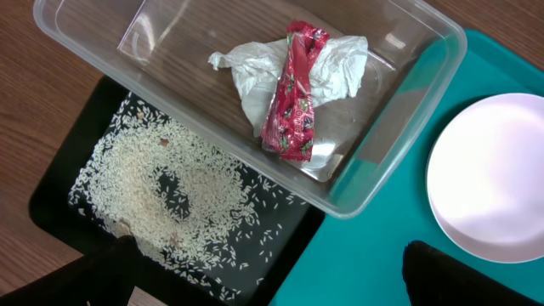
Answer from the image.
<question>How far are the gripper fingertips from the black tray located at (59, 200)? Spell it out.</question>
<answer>thirty-three centimetres</answer>
